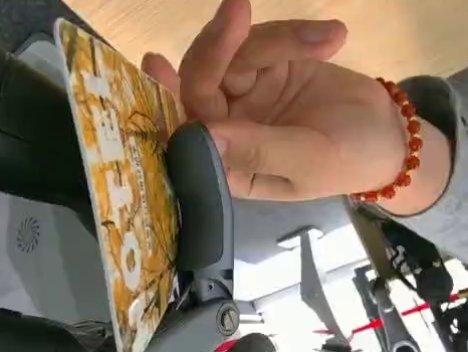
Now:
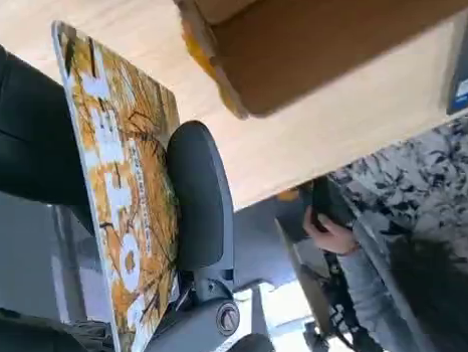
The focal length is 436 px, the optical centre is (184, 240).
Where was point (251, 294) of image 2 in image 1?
[299, 241]
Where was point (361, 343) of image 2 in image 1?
[423, 285]
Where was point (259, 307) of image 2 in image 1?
[308, 254]
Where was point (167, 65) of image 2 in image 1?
out of view
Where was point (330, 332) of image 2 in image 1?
[390, 274]
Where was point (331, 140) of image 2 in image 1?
[433, 50]
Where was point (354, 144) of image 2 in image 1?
[457, 53]
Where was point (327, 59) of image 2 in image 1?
out of view
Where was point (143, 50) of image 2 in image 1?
out of view
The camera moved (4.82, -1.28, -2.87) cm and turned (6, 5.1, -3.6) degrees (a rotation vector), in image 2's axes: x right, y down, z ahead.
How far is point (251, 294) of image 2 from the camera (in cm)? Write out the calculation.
Match in image 1: (299, 241)
Lens distortion: small
With the camera's turn undone = (299, 241) rotated by (-6, -5.1, 3.6) degrees = (257, 292)
Parallax in x = 257 - 251 = 6 px, too small to triangulate
Estimated depth ≈ 377.3 cm
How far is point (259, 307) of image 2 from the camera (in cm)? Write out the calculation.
Match in image 1: (308, 254)
Lens distortion: small
With the camera's turn undone = (308, 254) rotated by (-6, -5.1, 3.6) degrees = (265, 306)
Parallax in x = 265 - 259 = 6 px, too small to triangulate
Estimated depth ≈ 364.5 cm
